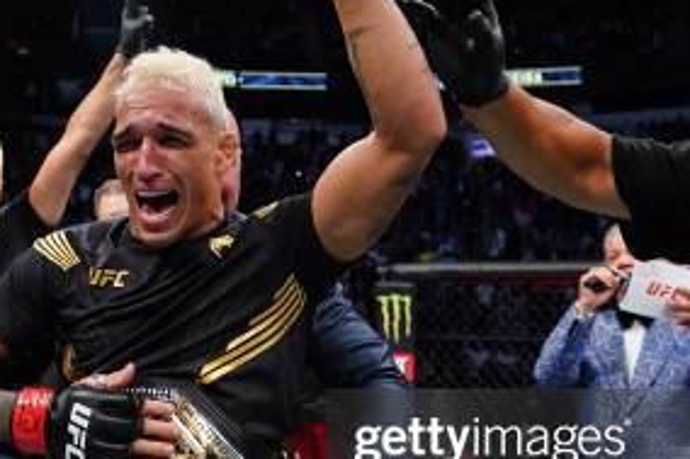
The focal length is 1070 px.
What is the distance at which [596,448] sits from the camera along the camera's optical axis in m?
3.90

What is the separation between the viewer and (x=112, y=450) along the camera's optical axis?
5.07ft

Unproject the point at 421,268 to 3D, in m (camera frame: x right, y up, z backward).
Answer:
(0.45, -0.24, -6.60)

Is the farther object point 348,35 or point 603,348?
point 603,348

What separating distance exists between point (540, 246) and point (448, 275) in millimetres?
14941

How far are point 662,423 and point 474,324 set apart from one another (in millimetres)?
10830

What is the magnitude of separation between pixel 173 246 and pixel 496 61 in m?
0.60

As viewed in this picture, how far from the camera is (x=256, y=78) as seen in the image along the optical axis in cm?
2411

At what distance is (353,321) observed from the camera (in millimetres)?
2539

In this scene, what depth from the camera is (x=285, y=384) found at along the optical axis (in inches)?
70.0

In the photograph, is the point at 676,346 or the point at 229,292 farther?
the point at 676,346

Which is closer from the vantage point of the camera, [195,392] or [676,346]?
[195,392]

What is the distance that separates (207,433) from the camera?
165cm

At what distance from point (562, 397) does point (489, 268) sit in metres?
2.21

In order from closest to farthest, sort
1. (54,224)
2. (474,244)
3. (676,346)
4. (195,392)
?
(195,392) → (54,224) → (676,346) → (474,244)

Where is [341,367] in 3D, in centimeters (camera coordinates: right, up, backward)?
(-1, -31, -242)

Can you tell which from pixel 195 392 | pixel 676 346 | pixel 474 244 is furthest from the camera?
pixel 474 244

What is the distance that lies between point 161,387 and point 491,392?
18.9ft

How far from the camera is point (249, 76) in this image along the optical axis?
24040 millimetres

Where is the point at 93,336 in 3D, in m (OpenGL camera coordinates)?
(-0.43, -0.18, -1.77)

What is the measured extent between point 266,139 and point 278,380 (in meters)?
22.9

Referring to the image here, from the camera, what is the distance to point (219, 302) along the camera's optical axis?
5.76ft

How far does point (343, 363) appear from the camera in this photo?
2.42 metres
